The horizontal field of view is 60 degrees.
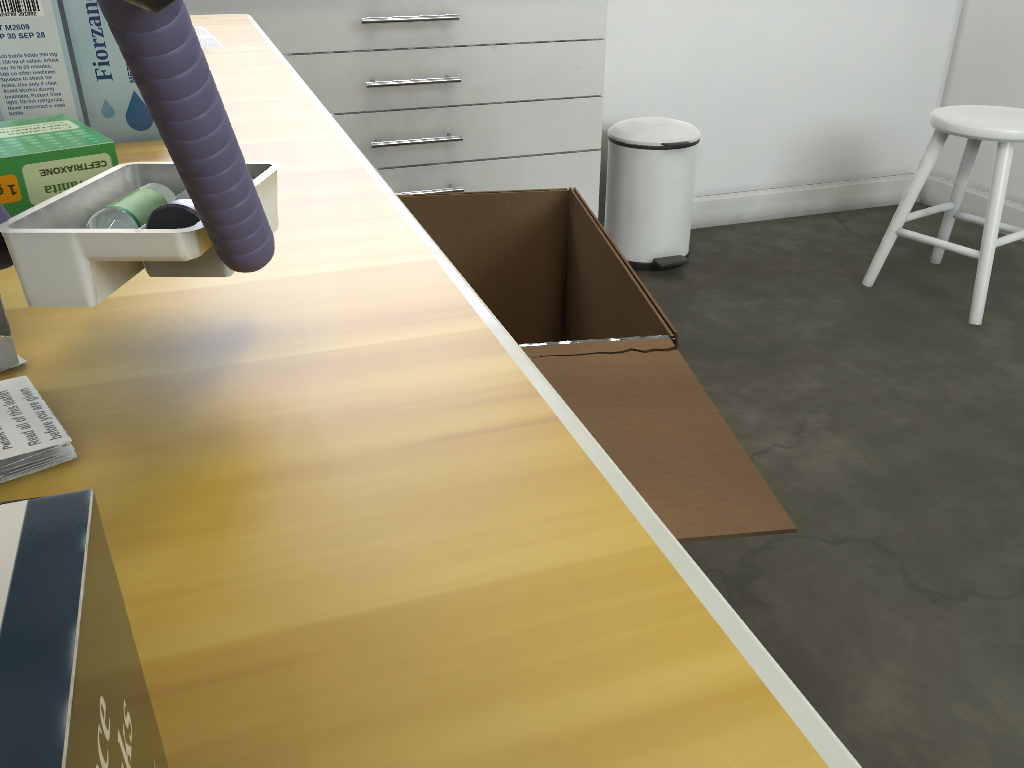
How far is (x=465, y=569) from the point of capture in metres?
0.212

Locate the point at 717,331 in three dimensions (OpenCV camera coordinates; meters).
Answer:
(0.491, -0.125, 2.122)

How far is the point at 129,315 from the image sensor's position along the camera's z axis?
13.63 inches

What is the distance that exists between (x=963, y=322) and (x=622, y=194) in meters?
0.913

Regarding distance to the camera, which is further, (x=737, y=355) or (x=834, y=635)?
(x=737, y=355)

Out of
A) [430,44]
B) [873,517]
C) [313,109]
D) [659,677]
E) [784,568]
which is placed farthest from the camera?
[430,44]

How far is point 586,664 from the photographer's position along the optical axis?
185mm

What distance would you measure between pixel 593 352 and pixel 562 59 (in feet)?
4.202

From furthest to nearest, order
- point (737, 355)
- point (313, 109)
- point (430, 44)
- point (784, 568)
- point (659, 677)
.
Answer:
1. point (737, 355)
2. point (430, 44)
3. point (784, 568)
4. point (313, 109)
5. point (659, 677)

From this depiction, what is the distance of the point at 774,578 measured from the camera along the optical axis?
4.387ft

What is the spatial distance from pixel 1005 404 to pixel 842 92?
4.475 feet

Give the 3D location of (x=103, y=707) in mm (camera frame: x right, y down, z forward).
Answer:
(-53, 42, 115)

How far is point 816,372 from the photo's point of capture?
193.2 centimetres

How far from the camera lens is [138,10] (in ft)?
0.608

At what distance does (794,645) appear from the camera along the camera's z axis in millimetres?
1215

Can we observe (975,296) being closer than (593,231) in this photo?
No

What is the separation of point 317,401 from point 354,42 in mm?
1691

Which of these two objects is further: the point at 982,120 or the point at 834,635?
the point at 982,120

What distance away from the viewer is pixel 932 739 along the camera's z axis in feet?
3.533

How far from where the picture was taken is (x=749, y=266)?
2.508 metres

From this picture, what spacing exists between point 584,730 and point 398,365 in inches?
6.46

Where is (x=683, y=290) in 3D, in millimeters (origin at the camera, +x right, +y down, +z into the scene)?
(454, -248, 2351)

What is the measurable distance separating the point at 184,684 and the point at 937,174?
326.4 cm
